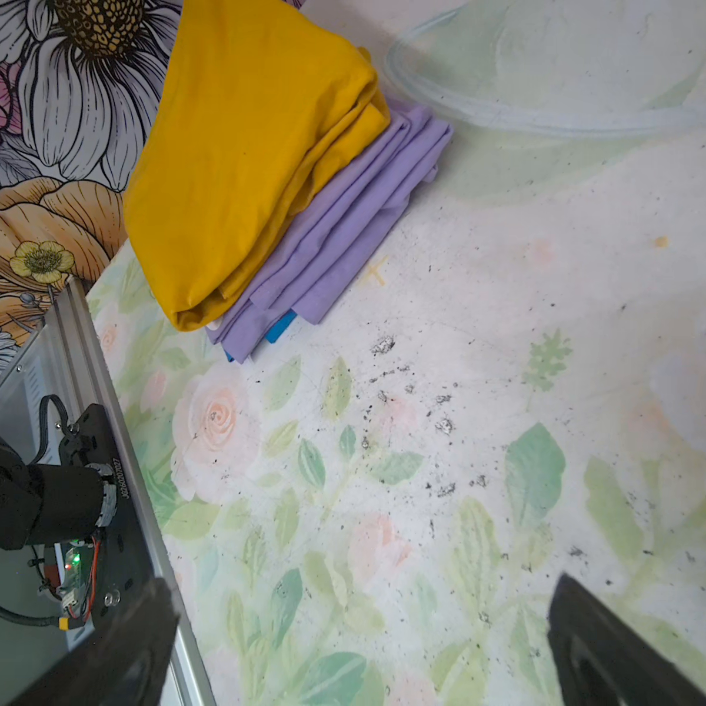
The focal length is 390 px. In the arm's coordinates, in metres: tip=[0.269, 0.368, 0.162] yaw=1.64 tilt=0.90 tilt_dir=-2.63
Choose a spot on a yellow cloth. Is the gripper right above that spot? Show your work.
Yellow cloth: at (271, 106)
Going straight down, the gripper lands at: (486, 548)
Gap right in the picture ~ -0.097 m
Gap up in the picture ~ 0.262 m
Picture right, in the arm's axes = (cos(yaw), sin(yaw)) = (cos(1.64), sin(1.64)) = (-0.069, 0.998)
Picture up, in the arm's axes = (-sin(yaw), cos(yaw)) = (-0.998, -0.069)
Move = gap right * picture right + gap up * picture up = -0.097 * (-0.069, 0.998) + 0.262 * (-0.998, -0.069) = (-0.255, -0.115) m
New position = tip + move = (0.269, 0.368) + (-0.255, -0.115) = (0.014, 0.253) m
Distance to move = sqrt((-0.255)**2 + (-0.115)**2) = 0.280 m
Lined up (within 0.02 m)? 0.280 >= 0.02, so no
